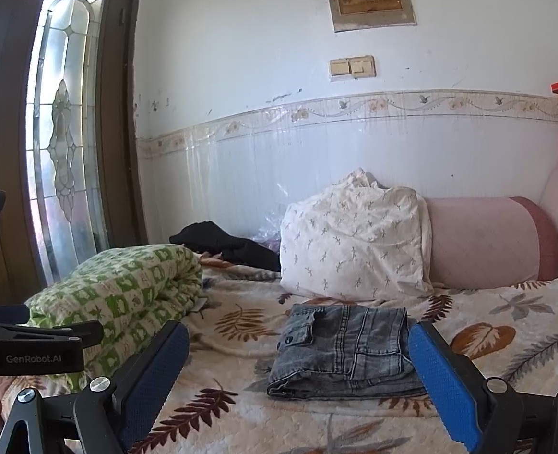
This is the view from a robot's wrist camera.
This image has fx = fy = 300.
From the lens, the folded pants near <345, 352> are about 0.385 m away.
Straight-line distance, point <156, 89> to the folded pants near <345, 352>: 1.458 m.
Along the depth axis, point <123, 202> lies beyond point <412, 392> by 0.913 m.
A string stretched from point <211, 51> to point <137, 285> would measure 1.111 m.
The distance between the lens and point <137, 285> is 0.494 m.
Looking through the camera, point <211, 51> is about 1.144 m away.
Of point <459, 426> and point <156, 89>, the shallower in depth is point <459, 426>.
